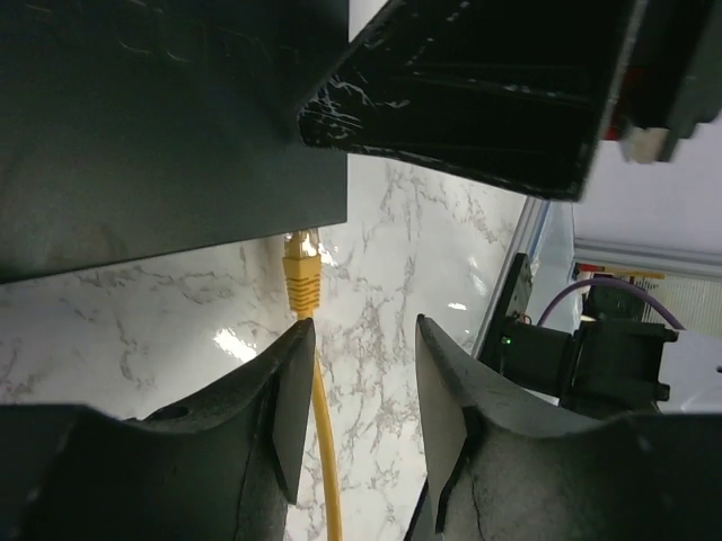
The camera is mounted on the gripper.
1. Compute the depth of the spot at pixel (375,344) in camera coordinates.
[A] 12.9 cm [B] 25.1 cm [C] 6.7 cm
[B] 25.1 cm
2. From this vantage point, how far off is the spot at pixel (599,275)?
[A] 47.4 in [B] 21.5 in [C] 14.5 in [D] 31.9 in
[D] 31.9 in
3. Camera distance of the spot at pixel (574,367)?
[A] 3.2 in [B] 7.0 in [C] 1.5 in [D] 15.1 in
[D] 15.1 in
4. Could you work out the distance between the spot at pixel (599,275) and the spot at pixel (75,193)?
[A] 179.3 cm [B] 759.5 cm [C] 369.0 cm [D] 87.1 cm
[D] 87.1 cm
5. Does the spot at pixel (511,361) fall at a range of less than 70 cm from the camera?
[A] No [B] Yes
[B] Yes
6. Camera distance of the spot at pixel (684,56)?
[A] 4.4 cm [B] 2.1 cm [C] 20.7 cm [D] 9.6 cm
[D] 9.6 cm
